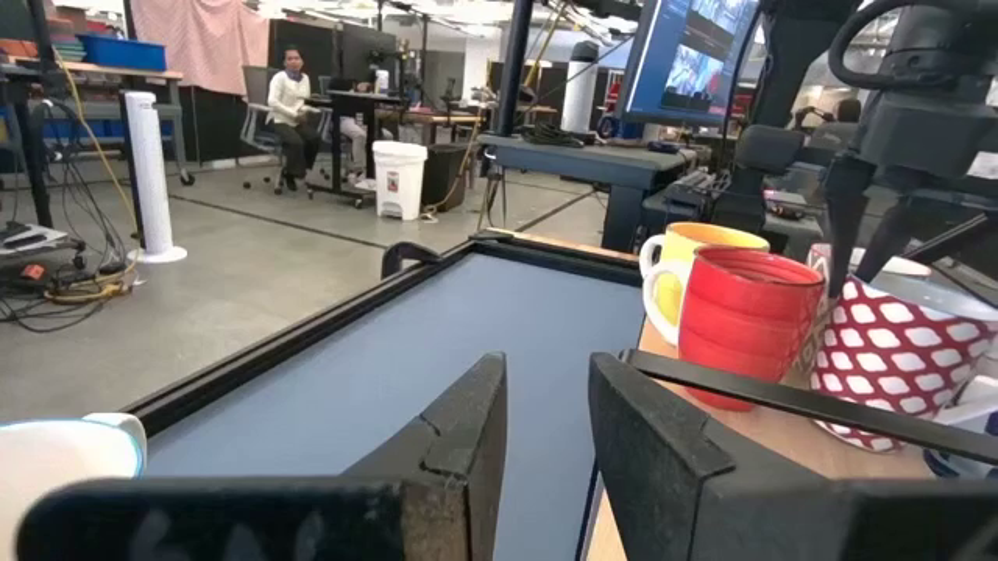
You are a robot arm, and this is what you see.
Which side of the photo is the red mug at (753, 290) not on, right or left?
left
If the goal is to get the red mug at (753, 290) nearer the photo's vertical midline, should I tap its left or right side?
right
